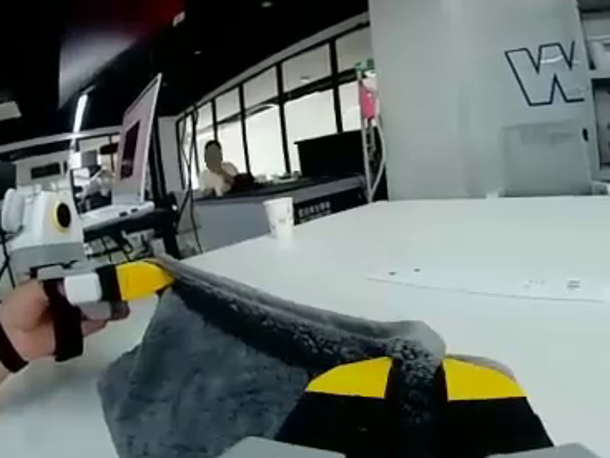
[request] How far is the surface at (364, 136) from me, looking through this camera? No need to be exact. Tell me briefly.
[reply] Somewhere near 2.7 m.
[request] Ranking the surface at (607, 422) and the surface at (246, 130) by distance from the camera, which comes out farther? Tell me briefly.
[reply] My answer is the surface at (246, 130).
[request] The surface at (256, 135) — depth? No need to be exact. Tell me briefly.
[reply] I'd say 5.1 m.
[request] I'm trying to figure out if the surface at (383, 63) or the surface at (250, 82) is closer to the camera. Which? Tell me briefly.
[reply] That would be the surface at (383, 63).
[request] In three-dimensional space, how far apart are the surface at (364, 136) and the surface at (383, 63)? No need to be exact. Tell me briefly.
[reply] 0.6 m
